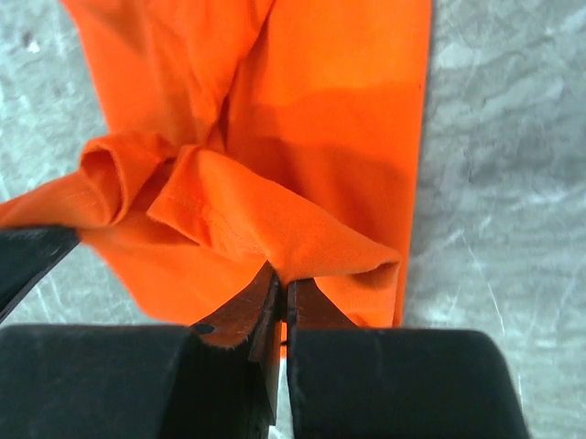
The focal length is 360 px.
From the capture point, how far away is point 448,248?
19.4 cm

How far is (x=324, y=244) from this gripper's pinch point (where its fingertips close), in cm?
2.2

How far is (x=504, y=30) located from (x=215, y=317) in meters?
0.156

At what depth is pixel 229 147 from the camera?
206 millimetres

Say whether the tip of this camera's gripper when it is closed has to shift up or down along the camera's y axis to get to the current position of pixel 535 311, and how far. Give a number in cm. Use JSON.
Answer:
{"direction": "down", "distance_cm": 3.2}

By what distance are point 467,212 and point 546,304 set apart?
0.066m

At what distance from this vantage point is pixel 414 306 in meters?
0.218

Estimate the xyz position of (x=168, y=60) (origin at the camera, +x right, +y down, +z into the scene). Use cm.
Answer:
(-7.2, -8.6, 19.5)

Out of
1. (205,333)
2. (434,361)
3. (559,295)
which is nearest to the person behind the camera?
(434,361)

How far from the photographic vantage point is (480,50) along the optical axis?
5.93 inches

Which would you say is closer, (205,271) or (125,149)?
(125,149)

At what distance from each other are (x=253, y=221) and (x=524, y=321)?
162mm

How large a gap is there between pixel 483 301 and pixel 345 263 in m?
0.113

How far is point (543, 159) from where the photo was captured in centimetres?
15.9

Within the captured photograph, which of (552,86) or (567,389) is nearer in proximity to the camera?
(552,86)

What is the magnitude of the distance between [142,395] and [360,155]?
166 mm

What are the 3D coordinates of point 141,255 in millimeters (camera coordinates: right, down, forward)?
(-105, 25, 236)

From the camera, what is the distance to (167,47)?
193 millimetres

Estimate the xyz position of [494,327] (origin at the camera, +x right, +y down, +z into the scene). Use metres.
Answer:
(0.111, 0.063, 0.204)

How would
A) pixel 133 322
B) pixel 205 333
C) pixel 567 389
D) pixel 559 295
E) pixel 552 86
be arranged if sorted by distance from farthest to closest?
pixel 133 322 → pixel 567 389 → pixel 559 295 → pixel 552 86 → pixel 205 333

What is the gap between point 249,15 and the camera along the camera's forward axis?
164 mm

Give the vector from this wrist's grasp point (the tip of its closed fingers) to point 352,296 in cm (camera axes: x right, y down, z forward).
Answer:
(3.1, 2.0, 2.7)

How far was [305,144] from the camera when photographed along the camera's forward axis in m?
0.191

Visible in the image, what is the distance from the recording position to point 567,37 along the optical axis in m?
0.139

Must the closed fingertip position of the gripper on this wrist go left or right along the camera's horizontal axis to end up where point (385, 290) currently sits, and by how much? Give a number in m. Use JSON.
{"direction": "right", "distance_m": 0.045}

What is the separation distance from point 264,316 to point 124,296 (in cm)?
29.3

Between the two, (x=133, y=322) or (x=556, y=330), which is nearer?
(x=556, y=330)
